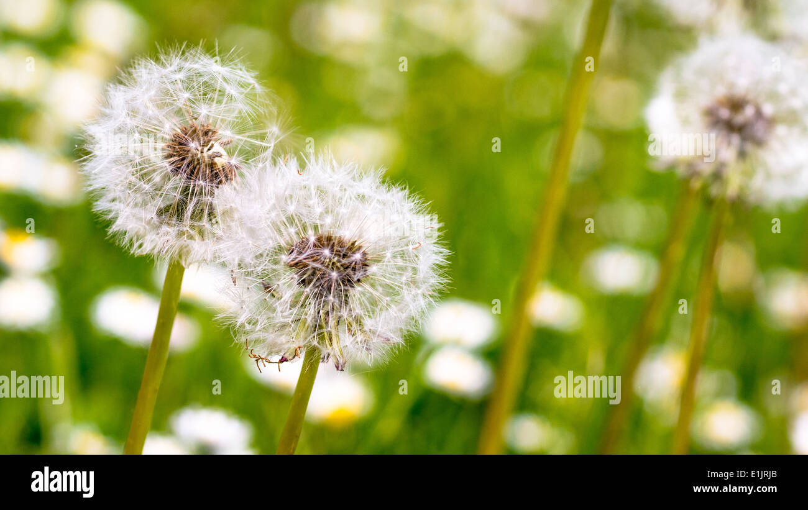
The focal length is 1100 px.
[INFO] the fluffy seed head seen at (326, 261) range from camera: 21.8 cm
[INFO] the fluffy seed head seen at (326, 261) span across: 4.4 cm
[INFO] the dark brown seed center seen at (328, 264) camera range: 21.8 cm
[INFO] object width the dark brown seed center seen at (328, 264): 1.6 cm
